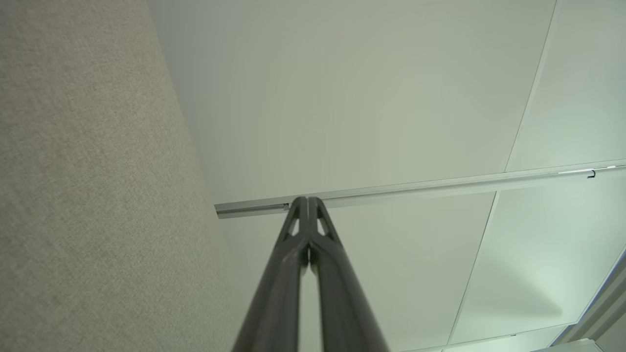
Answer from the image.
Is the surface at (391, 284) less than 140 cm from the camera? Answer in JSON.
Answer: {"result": true}
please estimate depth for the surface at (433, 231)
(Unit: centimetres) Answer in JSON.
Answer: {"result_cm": 92.7}
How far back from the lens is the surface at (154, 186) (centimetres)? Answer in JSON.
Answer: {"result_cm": 26.2}
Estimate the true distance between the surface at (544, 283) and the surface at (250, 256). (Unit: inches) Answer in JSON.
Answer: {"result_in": 56.7}
